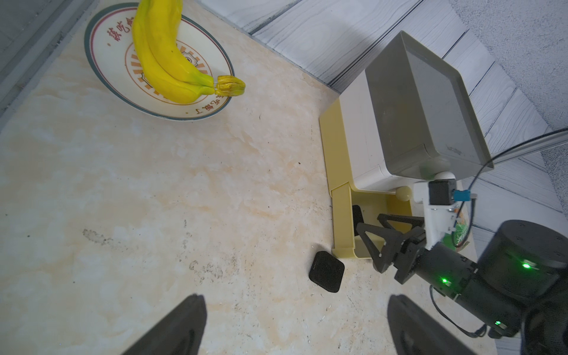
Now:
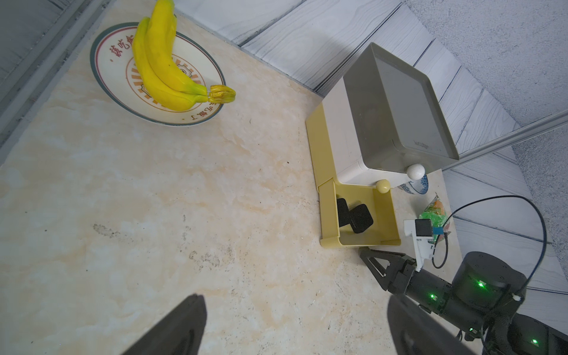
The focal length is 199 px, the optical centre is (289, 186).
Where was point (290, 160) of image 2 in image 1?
[302, 160]
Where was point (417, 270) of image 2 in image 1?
moved
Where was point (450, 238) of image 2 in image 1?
[468, 249]
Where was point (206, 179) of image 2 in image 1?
[210, 180]
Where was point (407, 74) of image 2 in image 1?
[436, 69]
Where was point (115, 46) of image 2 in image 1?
[113, 29]
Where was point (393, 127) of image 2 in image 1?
[427, 129]
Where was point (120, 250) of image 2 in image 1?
[113, 259]
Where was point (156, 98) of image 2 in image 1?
[158, 88]
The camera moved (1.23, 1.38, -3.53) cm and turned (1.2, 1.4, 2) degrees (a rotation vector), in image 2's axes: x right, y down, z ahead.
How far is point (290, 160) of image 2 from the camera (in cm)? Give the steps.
In image 1: (302, 160)
Lens distortion: small
Without the rotation = (302, 160) rotated by (-1.2, -1.4, -2) degrees = (296, 164)
Parallax in x = 296 - 290 = 6 px, too small to triangulate
Estimated depth ≈ 45.7 cm
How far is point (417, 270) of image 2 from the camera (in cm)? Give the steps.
In image 1: it moved, so can't triangulate
Estimated depth ≈ 34.8 cm
